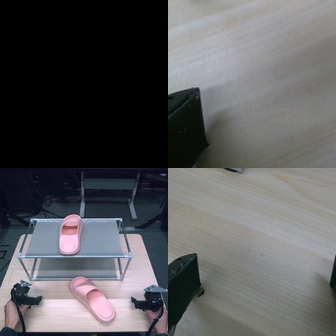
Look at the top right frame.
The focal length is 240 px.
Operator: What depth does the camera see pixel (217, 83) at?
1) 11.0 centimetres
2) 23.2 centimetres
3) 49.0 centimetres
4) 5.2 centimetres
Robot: 1
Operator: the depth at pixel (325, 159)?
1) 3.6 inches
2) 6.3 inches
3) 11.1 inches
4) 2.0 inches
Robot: 1
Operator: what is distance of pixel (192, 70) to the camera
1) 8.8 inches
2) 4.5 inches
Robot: 2
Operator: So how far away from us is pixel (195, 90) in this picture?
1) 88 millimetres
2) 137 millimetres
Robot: 1
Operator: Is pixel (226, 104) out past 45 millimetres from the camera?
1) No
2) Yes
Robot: 2
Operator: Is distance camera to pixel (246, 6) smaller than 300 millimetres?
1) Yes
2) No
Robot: 1
